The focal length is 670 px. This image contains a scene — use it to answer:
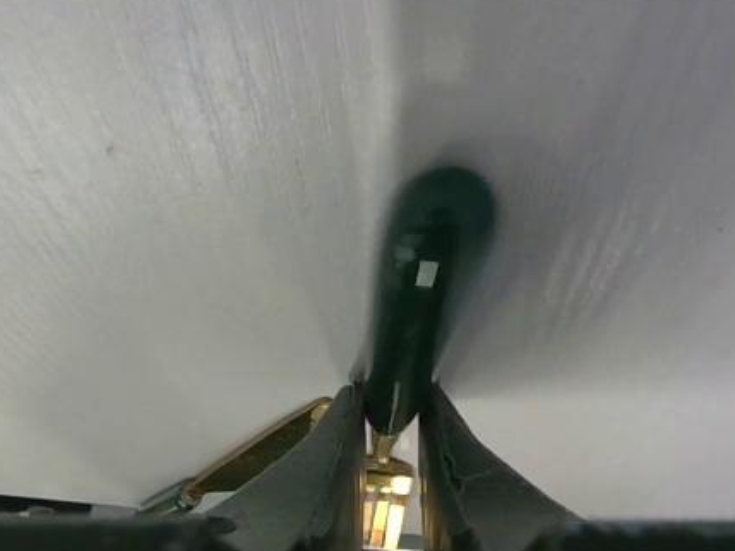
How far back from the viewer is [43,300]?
0.127m

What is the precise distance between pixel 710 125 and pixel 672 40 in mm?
13

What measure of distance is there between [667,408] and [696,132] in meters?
0.086

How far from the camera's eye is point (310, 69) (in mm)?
71

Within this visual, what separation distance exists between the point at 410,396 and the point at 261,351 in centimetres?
3.2

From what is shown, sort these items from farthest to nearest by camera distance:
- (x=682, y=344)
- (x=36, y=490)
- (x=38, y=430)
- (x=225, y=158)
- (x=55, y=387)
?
(x=36, y=490)
(x=38, y=430)
(x=55, y=387)
(x=682, y=344)
(x=225, y=158)

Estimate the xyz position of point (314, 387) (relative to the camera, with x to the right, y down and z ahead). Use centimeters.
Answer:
(-1.2, 2.6, 15.1)

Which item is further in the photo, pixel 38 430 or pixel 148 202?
pixel 38 430

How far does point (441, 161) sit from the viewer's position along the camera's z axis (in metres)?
0.081

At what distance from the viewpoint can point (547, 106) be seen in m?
0.072

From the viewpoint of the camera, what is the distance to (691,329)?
0.110 meters

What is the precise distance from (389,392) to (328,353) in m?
0.015

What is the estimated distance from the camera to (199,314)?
0.125 metres

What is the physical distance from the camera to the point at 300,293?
0.114 m

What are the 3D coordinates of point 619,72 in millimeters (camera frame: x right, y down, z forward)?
(25, -20, 67)

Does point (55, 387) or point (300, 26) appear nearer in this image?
point (300, 26)

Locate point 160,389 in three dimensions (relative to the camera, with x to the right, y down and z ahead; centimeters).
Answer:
(-5.0, 2.8, 16.3)

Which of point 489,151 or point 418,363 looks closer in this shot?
point 489,151

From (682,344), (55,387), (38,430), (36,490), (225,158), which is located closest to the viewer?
(225,158)

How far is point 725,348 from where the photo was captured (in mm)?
114

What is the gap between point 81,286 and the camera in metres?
0.120

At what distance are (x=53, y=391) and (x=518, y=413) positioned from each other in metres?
0.117

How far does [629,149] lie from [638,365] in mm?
61
